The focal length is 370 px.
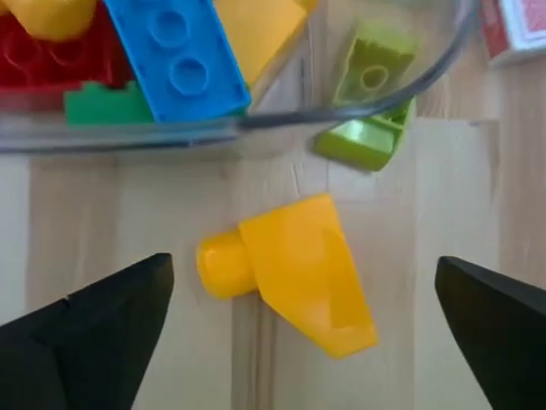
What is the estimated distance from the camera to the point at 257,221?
0.460 ft

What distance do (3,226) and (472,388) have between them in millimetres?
231

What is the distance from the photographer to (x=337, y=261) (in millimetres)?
140

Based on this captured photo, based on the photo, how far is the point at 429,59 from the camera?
0.18 metres

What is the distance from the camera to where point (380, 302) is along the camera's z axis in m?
0.17

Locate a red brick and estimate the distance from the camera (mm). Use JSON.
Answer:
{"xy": [5, 63], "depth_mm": 137}

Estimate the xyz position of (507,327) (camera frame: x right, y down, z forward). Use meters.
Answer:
(0.051, 0.026, 0.079)

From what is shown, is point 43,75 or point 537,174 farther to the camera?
point 537,174

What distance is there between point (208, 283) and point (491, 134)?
15.5cm

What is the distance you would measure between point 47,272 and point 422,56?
20.3 cm

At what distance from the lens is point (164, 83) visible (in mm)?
121

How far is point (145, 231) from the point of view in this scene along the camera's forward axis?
0.543 feet

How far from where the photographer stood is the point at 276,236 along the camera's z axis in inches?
5.50

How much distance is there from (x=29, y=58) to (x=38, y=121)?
0.107 ft

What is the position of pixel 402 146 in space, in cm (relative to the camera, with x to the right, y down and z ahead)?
(6.3, -2.8, 17.9)

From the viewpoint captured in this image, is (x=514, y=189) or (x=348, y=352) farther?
(x=514, y=189)

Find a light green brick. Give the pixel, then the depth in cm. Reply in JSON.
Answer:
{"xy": [370, 87], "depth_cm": 15.7}

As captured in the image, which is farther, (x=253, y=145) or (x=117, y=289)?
(x=253, y=145)

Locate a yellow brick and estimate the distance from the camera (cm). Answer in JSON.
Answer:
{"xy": [289, 275], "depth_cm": 13.9}

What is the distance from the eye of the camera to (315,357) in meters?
0.17
